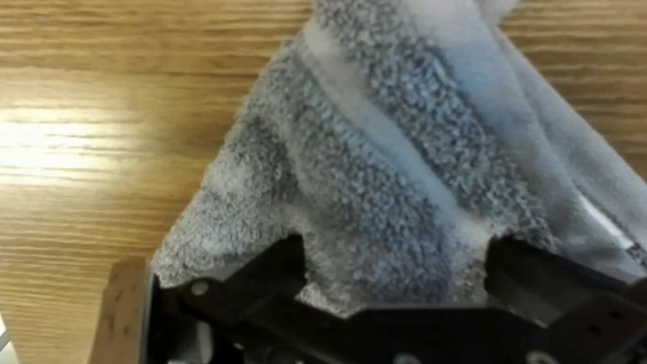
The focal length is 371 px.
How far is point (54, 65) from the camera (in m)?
0.13
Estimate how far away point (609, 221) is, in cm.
11.9
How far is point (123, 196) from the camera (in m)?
0.14
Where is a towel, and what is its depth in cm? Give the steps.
Position in the image: (353, 167)
Endpoints: (215, 158), (622, 158)
Size in pixels = 622 - 215 = 407 px
Physical size: about 13.2 cm
Depth = focal length * physical size / size in pixels = 371 * 13.2 / 407 = 12.0 cm
